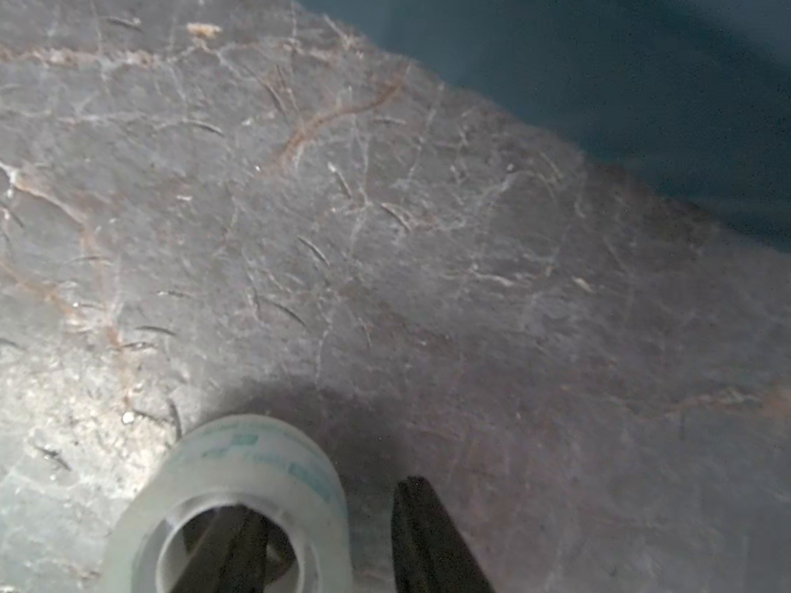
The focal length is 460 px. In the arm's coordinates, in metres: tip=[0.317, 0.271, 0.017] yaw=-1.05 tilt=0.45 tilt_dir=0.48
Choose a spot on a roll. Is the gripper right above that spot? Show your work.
Roll: at (243, 461)
Going straight down, the gripper lands at: (334, 522)
Gap right in the image ≈ -0.016 m
Gap up in the image ≈ 0.018 m
Image right, in the arm's axes = (cos(yaw), sin(yaw)) = (cos(-1.05), sin(-1.05)) = (0.498, -0.867)
Image up, in the arm's axes = (-sin(yaw), cos(yaw)) = (0.867, 0.498)
Move = gap right · image right + gap up · image up = -0.016 · (0.498, -0.867) + 0.018 · (0.867, 0.498) = (0.008, 0.023) m
Goal = tip + move = (0.317, 0.271) + (0.008, 0.023) = (0.325, 0.294) m
Length of the move = √(0.008² + 0.023²) = 0.024 m
Lined up (within 0.02 m)? 0.024 ≥ 0.02, so no
